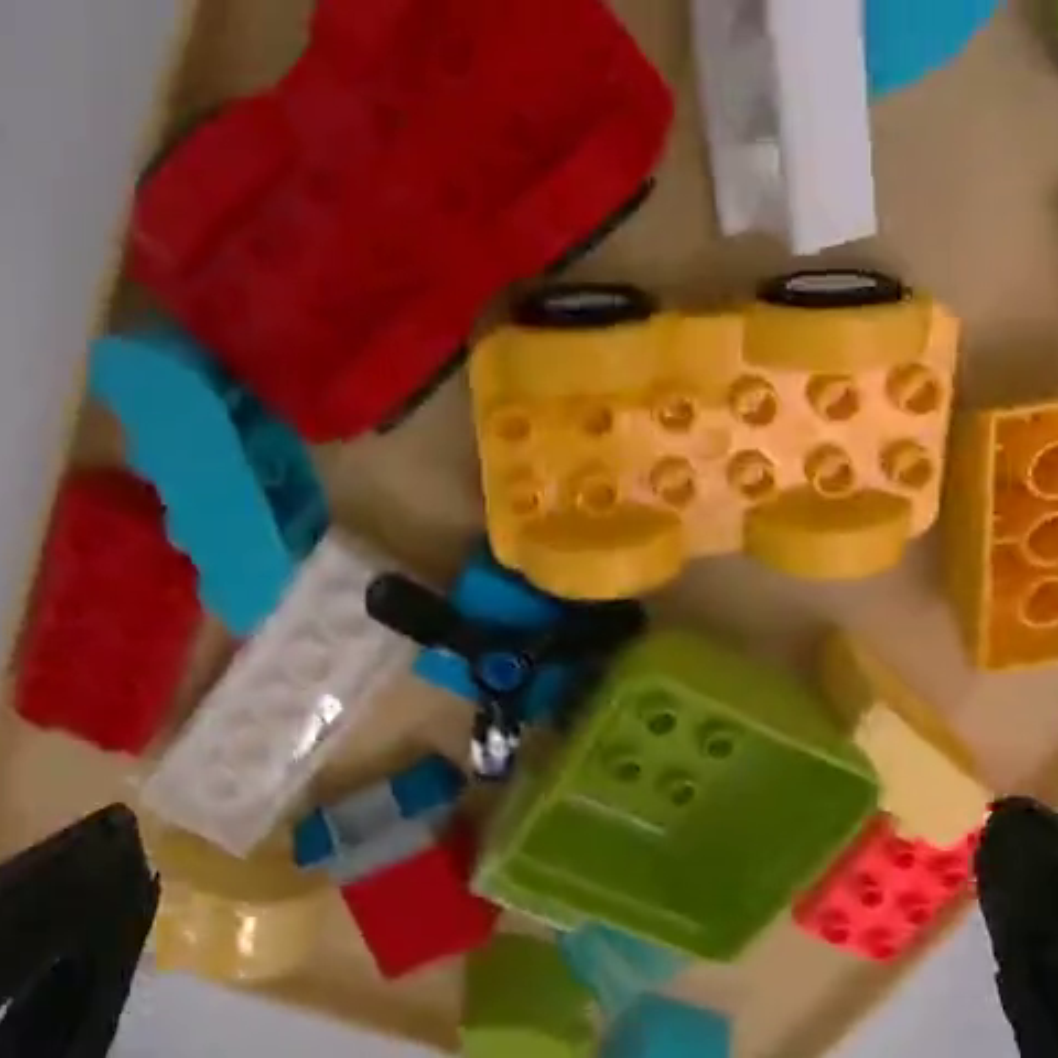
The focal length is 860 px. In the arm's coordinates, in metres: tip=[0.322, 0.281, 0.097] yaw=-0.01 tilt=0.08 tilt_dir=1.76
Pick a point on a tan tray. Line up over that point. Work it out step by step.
Tan tray: at (975, 232)
Spot straight below the gripper: (572, 552)
Error right in the image ≈ 0.084 m
Error up in the image ≈ 0.060 m
Image right, in the arm's axes = (cos(yaw), sin(yaw)) = (cos(-0.01), sin(-0.01)) = (1.000, -0.010)
Image up, in the arm's axes = (-sin(yaw), cos(yaw)) = (0.010, 1.000)
Move = error right × image right + error up × image up = 0.084 × (1.000, -0.010) + 0.060 × (0.010, 1.000) = (0.085, 0.059) m
Goal = tip + move = (0.322, 0.281) + (0.085, 0.059) = (0.407, 0.340) m
Distance to move = √(0.085² + 0.059²) = 0.103 m
Already lined up (within 0.02 m)? 0.103 ≥ 0.02, so no
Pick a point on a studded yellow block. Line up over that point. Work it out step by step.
Studded yellow block: at (715, 437)
Spot straight below the gripper: (572, 552)
Error right in the image ≈ 0.029 m
Error up in the image ≈ 0.021 m
Image right, in the arm's axes = (cos(yaw), sin(yaw)) = (cos(-0.01), sin(-0.01)) = (1.000, -0.010)
Image up, in the arm's axes = (-sin(yaw), cos(yaw)) = (0.010, 1.000)
Move = error right × image right + error up × image up = 0.029 × (1.000, -0.010) + 0.021 × (0.010, 1.000) = (0.029, 0.021) m
Goal = tip + move = (0.322, 0.281) + (0.029, 0.021) = (0.351, 0.302) m
Distance to move = √(0.029² + 0.021²) = 0.036 m
Already lined up (within 0.02 m)? 0.036 ≥ 0.02, so no
